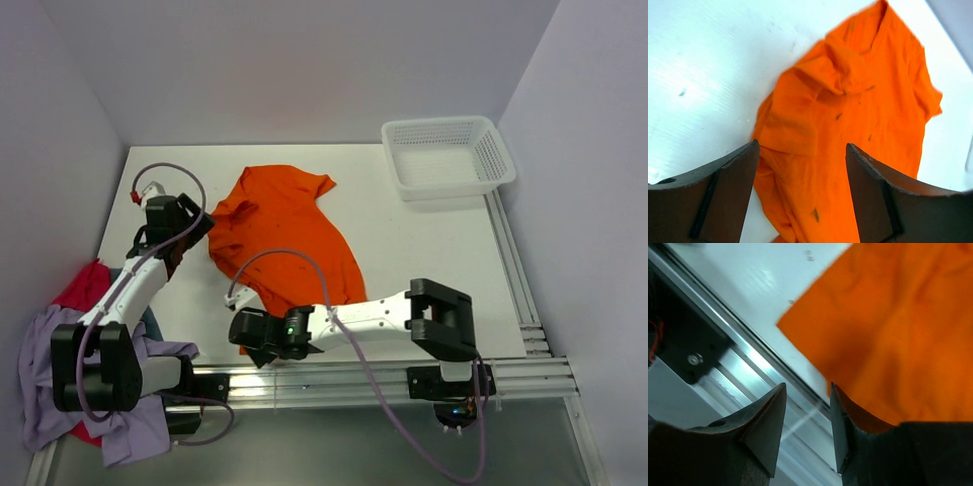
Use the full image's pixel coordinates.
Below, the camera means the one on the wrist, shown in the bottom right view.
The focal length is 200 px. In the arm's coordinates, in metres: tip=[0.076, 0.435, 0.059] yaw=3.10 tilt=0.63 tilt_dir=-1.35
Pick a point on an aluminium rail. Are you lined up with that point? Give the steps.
Aluminium rail: at (749, 364)
Going straight down, the gripper lands at: (817, 370)
Gap right in the image ≈ -0.069 m
Gap up in the image ≈ 0.003 m
Image right, in the arm's axes = (cos(yaw), sin(yaw)) = (cos(3.10), sin(3.10)) = (-0.999, 0.042)
Image up, in the arm's axes = (-sin(yaw), cos(yaw)) = (-0.042, -0.999)
Move = gap right × image right + gap up × image up = -0.069 × (-0.999, 0.042) + 0.003 × (-0.042, -0.999) = (0.069, -0.006) m
Target = tip + move = (0.076, 0.435) + (0.069, -0.006) = (0.145, 0.429) m
Length of the move = √(0.069² + (-0.006)²) = 0.069 m
Lined up (within 0.02 m)? 0.069 ≥ 0.02, so no
